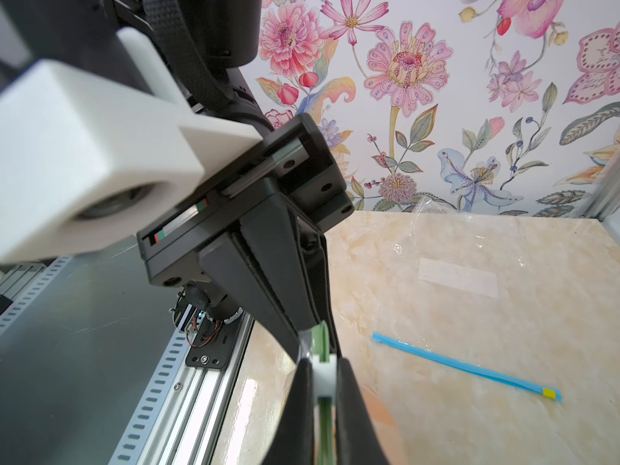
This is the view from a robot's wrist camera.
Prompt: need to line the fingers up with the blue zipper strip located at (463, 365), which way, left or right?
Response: right

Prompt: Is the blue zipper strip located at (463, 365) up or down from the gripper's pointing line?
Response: down

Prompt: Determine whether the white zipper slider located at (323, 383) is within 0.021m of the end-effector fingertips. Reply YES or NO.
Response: YES

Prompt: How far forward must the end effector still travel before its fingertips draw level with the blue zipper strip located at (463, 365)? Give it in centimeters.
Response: ~21.1cm

